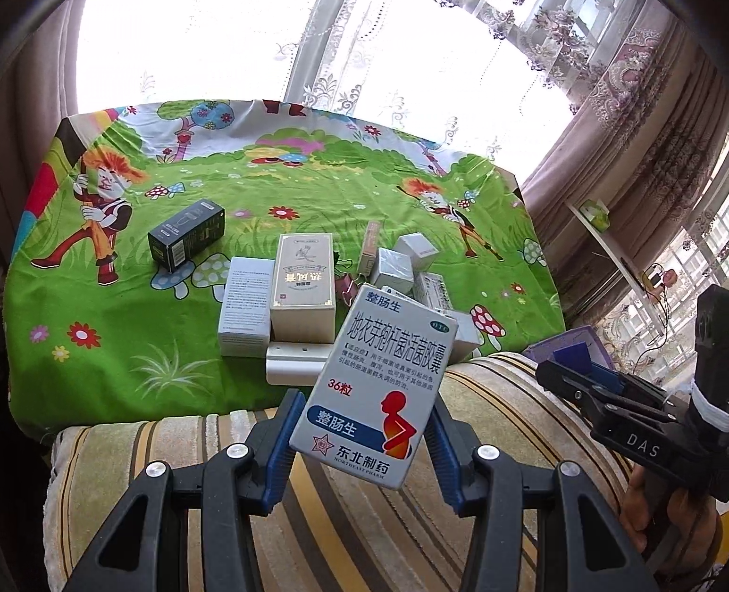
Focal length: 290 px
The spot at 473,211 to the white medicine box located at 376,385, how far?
The estimated distance from the white medicine box located at 376,385 to the spot at 473,211 is 59.8 centimeters.
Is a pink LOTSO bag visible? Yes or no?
no
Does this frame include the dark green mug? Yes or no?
no
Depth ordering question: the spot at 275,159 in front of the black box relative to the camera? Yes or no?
no
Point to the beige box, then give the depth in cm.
303,288, 22.8 centimeters
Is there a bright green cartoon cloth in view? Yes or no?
yes
